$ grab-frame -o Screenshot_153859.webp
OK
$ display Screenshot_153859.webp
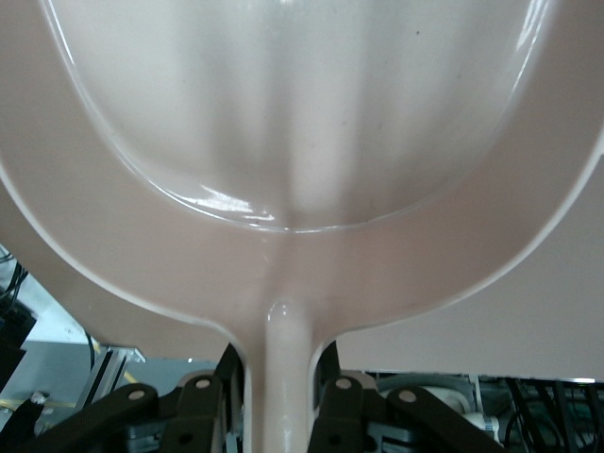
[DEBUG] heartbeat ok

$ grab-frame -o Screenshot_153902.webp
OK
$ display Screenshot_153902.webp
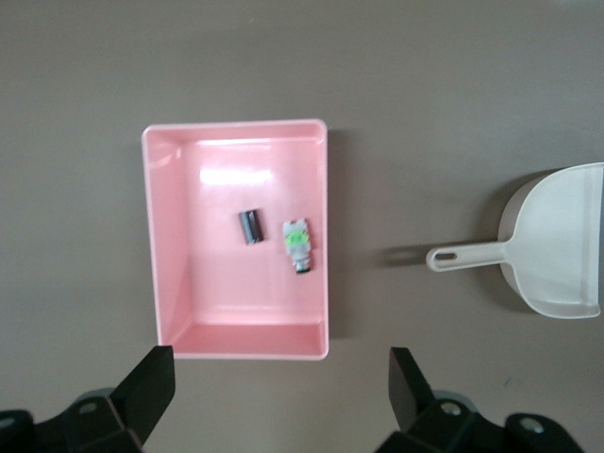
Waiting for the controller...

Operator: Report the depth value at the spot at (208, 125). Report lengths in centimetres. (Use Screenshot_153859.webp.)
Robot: 17.1 centimetres
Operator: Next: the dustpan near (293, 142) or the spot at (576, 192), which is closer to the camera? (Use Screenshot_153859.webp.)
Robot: the spot at (576, 192)
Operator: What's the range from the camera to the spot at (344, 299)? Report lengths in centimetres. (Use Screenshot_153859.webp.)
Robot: 15.8 centimetres
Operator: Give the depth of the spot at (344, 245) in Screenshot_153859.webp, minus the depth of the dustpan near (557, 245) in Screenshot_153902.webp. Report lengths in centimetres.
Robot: -38.0 centimetres
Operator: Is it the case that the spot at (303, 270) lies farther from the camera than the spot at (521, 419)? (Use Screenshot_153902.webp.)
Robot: yes
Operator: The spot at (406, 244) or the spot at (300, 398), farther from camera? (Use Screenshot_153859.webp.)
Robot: the spot at (406, 244)
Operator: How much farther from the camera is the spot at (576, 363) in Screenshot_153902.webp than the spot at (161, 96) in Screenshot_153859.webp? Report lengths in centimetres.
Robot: 42.4 centimetres
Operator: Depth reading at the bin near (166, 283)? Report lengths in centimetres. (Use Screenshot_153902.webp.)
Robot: 52.5 centimetres
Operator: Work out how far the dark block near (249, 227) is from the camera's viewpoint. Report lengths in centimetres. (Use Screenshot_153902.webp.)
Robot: 57.0 centimetres
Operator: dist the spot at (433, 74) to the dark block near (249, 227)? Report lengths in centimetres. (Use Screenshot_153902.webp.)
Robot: 36.3 centimetres
